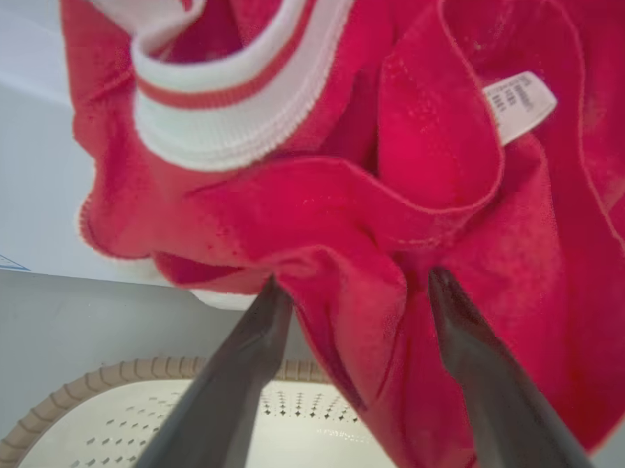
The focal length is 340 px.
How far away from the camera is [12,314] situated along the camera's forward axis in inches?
13.48

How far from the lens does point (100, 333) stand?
1.121ft

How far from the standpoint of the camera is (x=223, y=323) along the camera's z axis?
13.69 inches

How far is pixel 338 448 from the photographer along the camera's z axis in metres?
0.30

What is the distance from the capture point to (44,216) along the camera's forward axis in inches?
8.46

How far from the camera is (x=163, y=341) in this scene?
0.34 metres

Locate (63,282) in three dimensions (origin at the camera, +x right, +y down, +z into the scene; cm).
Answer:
(-23.7, 4.7, 35.7)

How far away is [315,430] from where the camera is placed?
30.5 centimetres

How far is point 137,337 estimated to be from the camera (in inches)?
13.45

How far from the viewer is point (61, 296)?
35.2cm
